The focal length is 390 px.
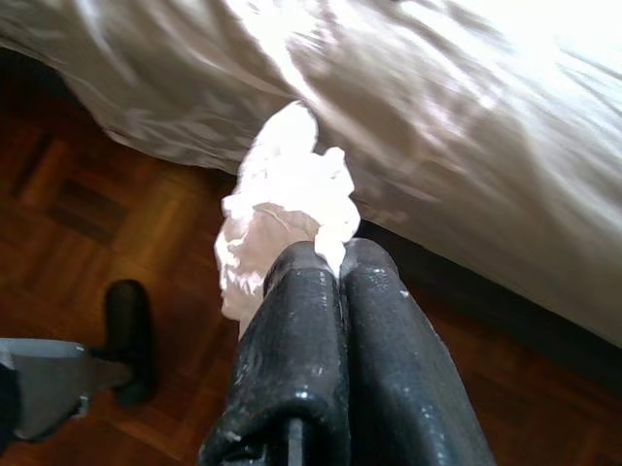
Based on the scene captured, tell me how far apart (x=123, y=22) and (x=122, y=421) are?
66.0cm

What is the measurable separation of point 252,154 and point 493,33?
20.9 centimetres

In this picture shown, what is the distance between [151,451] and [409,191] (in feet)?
2.178

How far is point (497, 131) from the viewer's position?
10.56 inches

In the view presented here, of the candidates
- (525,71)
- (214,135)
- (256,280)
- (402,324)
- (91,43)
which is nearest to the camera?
(402,324)

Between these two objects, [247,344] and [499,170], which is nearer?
[247,344]

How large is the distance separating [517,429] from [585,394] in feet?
0.559

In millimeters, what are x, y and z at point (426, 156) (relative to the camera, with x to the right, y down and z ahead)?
(89, -56, 297)

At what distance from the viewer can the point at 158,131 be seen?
16.47 inches

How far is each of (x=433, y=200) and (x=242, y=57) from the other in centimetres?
19.8

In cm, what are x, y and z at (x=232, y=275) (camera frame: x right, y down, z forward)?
(-2.4, 1.4, 12.4)

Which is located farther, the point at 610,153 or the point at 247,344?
the point at 610,153

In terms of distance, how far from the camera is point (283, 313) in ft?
0.198

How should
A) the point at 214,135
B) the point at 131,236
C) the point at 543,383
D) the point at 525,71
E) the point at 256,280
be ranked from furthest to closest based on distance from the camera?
1. the point at 543,383
2. the point at 131,236
3. the point at 214,135
4. the point at 525,71
5. the point at 256,280

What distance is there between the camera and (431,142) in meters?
0.286

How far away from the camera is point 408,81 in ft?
0.872

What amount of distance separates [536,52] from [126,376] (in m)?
0.678

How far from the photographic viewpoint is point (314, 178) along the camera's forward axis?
12.1 centimetres

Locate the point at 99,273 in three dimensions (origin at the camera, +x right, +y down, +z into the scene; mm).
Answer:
(-375, 76, 698)

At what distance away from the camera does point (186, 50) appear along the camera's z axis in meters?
0.298

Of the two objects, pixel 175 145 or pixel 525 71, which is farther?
pixel 175 145

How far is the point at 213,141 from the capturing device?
41.7 centimetres

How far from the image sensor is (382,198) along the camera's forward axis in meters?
0.352
